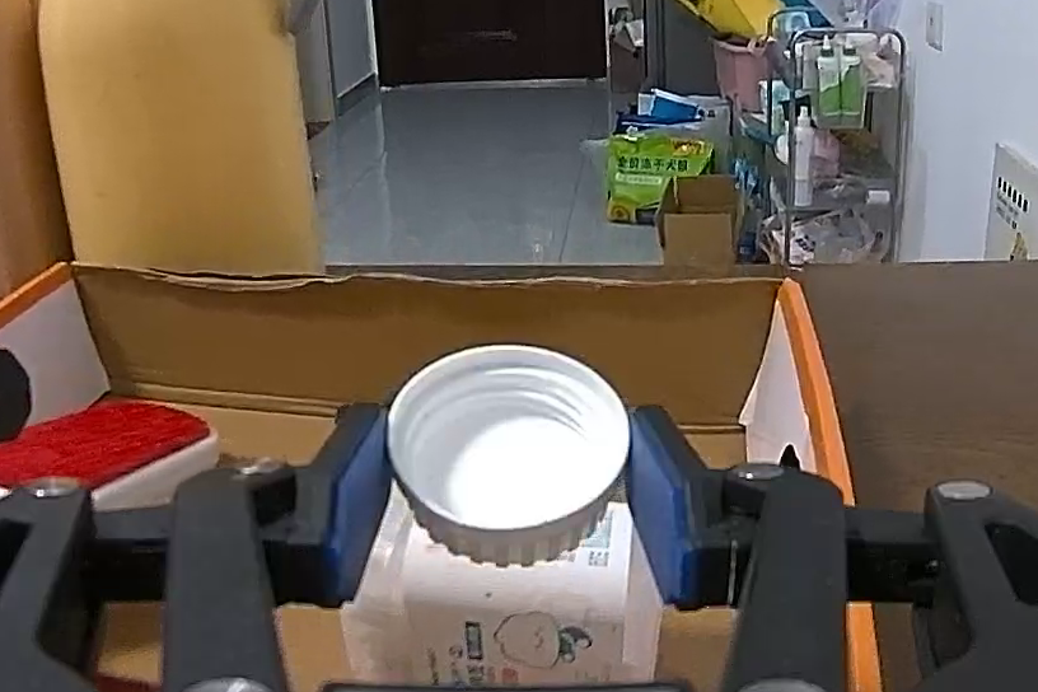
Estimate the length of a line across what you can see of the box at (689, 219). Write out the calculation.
Actual size ≈ 18.1 cm
Edges: (658, 218), (738, 223)
Size in the image = √((738 − 658)² + (223 − 218)²) = 80 px
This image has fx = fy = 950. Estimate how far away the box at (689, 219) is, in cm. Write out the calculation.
Depth = focal length × actual size / size in the image = 950 × 18.1 / 80 = 214.9 cm
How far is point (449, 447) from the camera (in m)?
0.141
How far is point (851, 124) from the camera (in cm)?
184.4
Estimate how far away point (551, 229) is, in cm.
292.8
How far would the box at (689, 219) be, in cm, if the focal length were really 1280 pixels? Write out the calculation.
Depth = focal length × actual size / size in the image = 1280 × 18.1 / 80 = 289.6 cm
